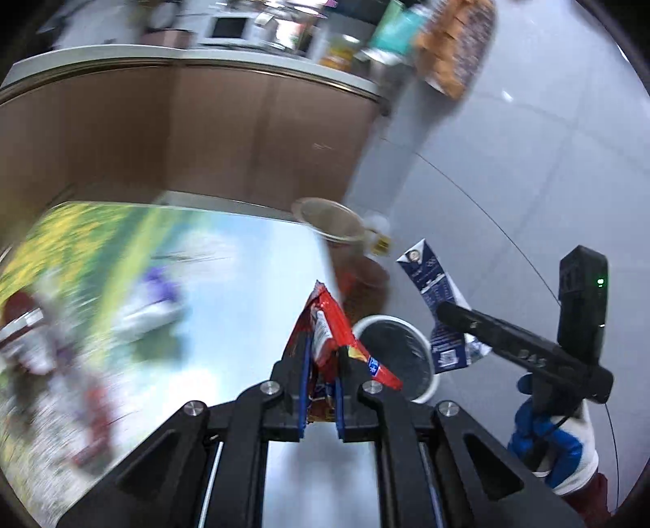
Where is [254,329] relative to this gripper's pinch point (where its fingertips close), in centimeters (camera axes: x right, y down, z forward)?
(-7.4, 2.7, 13.3)

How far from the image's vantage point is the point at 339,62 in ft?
3.382

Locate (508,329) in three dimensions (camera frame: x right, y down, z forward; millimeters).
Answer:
(124, 37, 129)

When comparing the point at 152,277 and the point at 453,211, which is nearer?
the point at 152,277

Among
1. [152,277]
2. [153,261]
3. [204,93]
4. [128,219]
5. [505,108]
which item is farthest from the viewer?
[204,93]

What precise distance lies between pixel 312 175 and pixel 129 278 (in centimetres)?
95.7

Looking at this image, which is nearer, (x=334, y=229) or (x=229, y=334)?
(x=229, y=334)

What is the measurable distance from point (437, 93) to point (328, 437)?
1.013 meters

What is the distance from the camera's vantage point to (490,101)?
0.435 meters

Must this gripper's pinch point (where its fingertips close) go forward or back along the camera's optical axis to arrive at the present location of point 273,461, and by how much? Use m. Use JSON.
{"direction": "forward", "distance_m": 0.037}

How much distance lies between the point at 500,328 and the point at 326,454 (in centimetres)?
18.1

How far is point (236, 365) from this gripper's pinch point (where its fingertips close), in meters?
0.139

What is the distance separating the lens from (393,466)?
0.040 metres

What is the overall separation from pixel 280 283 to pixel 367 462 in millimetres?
238

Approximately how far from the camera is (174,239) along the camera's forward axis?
0.322m

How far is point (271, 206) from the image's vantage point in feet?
3.829

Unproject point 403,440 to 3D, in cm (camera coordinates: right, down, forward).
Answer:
(2.0, 4.0, 4.8)

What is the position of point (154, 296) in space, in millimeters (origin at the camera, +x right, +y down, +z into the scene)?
(-165, 23, 205)

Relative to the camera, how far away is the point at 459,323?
170mm

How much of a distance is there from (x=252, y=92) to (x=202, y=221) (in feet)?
2.552

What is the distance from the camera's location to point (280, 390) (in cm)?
7.0

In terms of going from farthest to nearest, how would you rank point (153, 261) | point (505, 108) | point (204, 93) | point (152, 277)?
point (204, 93)
point (505, 108)
point (153, 261)
point (152, 277)

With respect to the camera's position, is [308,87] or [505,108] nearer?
[505,108]

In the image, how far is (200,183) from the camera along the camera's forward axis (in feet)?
3.428

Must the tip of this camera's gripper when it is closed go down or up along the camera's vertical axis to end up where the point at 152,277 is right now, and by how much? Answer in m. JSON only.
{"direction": "up", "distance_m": 0.031}

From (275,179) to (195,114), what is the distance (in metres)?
0.492

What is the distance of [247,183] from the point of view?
3.521 ft
